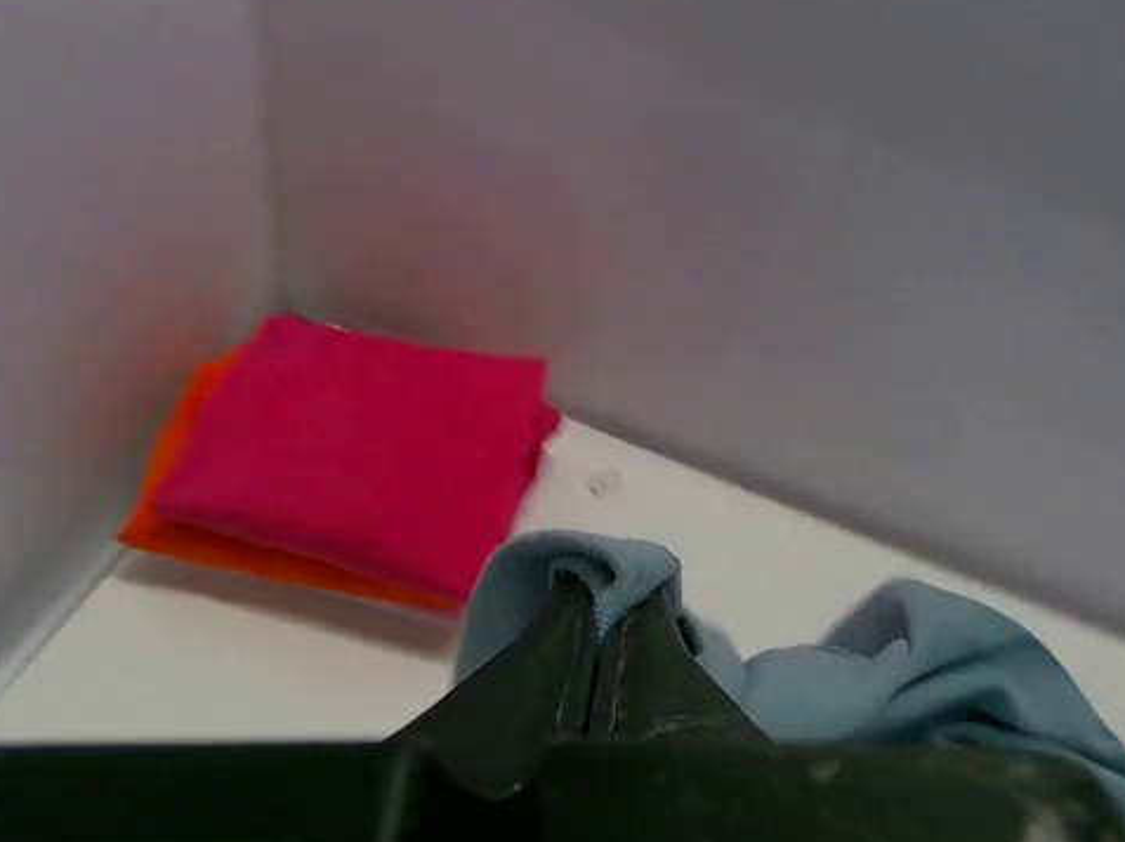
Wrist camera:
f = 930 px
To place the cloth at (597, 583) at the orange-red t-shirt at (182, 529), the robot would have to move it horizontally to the left in the image.
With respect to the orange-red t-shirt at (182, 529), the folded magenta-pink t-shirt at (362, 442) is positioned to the right in the frame.
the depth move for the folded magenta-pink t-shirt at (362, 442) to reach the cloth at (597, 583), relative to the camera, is closer
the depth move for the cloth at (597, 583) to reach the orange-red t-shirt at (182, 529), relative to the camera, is farther
